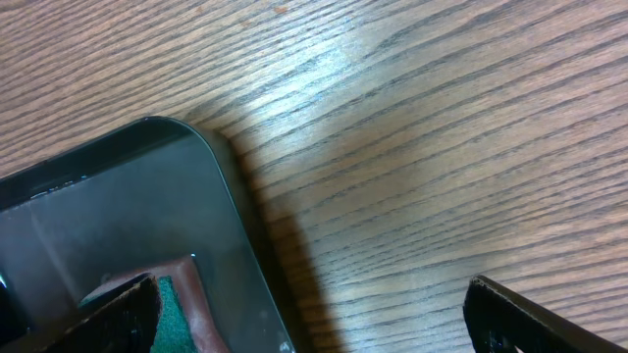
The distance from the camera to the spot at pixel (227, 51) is 161 millimetres.
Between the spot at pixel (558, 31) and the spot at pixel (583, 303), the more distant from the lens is the spot at pixel (583, 303).
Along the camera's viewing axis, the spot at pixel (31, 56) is 172 millimetres out.
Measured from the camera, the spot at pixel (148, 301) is 89 millimetres away.
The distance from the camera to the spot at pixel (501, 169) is 159 millimetres.
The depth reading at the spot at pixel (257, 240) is 149 millimetres.
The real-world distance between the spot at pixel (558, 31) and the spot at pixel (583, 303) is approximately 140 millimetres.
